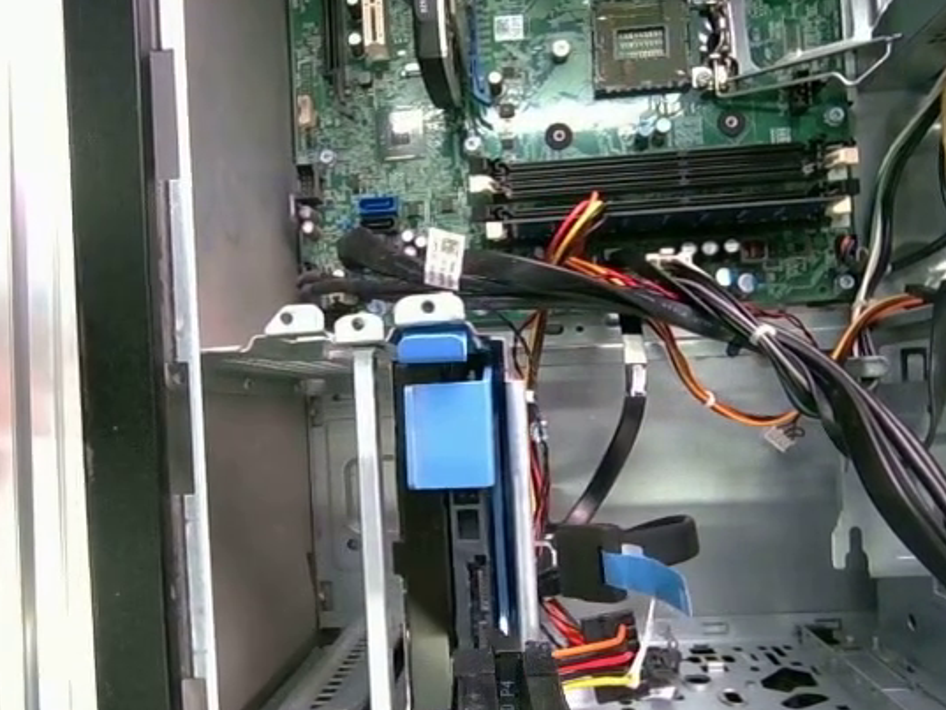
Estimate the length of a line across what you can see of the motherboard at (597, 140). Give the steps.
Physical size ≈ 24.2 cm
Edges: (296, 140), (849, 140)
Apparent size = 849 - 296 = 553 px
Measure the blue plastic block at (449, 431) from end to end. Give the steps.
Physical size ≈ 2.6 cm
Edges: (447, 383), (453, 489)
Apparent size = sqrt((453 - 447)^2 + (489 - 383)^2) = 106 px
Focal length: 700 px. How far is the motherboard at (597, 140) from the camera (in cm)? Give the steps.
Distance = focal length * physical size / apparent size = 700 * 24.2 / 553 = 30.6 cm
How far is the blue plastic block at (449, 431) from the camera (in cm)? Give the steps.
Distance = focal length * physical size / apparent size = 700 * 2.6 / 106 = 17.2 cm
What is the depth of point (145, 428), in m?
0.162
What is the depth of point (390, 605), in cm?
18.1
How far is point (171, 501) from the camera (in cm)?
16.6
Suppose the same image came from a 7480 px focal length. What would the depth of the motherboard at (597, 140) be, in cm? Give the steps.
Distance = focal length * physical size / apparent size = 7480 * 24.2 / 553 = 327.3 cm
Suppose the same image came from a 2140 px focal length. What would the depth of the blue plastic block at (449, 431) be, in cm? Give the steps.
Distance = focal length * physical size / apparent size = 2140 * 2.6 / 106 = 52.5 cm
